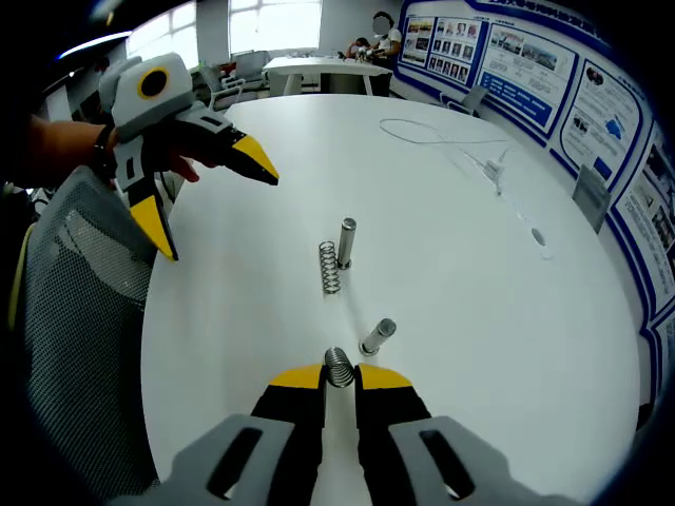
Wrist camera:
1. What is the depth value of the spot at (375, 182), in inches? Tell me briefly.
The spot at (375, 182) has a depth from the camera of 12 inches.
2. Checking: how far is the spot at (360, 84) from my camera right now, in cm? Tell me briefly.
The spot at (360, 84) has a depth from the camera of 195 centimetres.
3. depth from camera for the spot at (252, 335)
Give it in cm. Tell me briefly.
The spot at (252, 335) is at a depth of 17 centimetres.
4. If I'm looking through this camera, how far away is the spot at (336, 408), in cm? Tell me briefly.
The camera sees the spot at (336, 408) at a depth of 15 centimetres.
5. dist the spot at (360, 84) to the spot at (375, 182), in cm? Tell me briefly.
From the spot at (360, 84) to the spot at (375, 182) it is 252 centimetres.
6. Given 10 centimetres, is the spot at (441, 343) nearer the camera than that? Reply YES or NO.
NO
